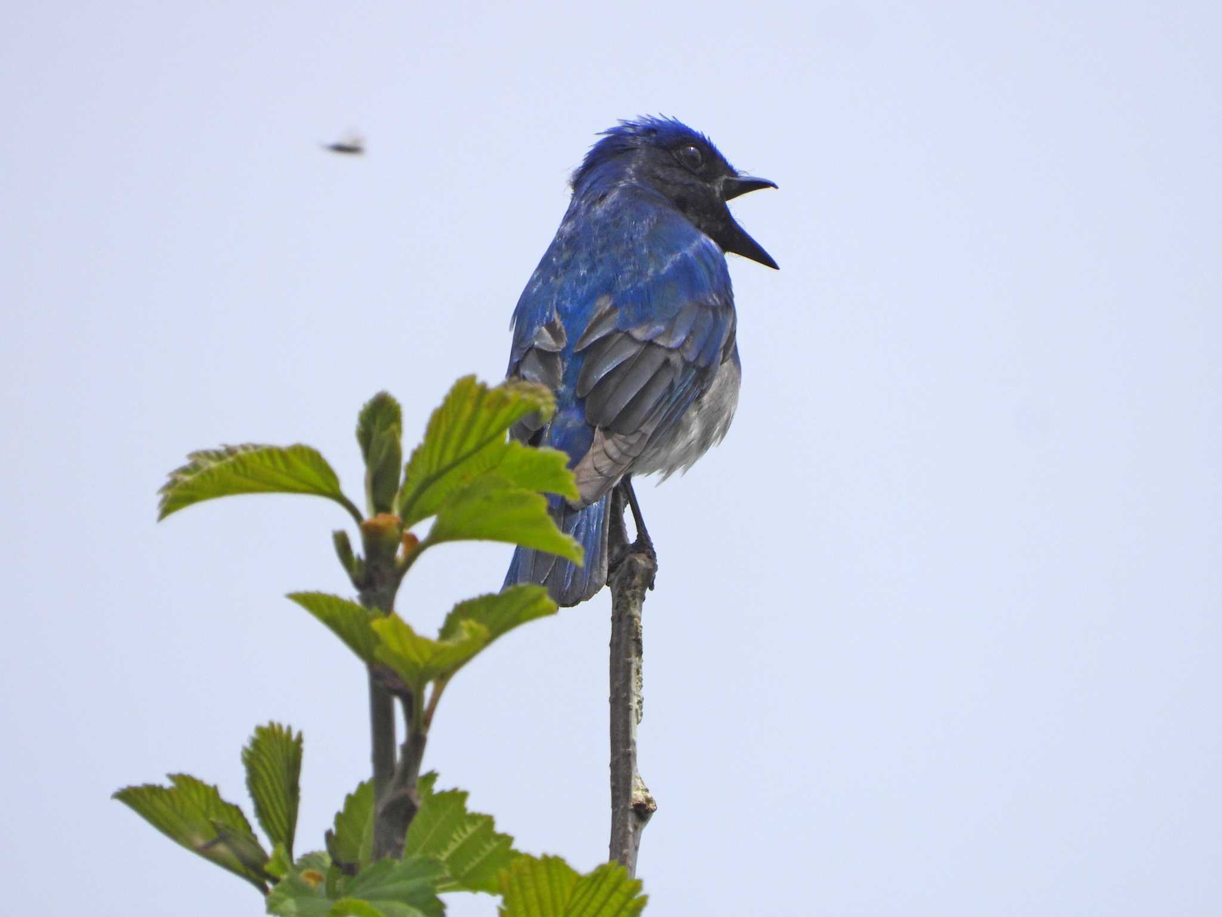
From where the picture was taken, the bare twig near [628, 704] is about 58.9 cm away.
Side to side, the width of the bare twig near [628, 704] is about 0.9 cm.
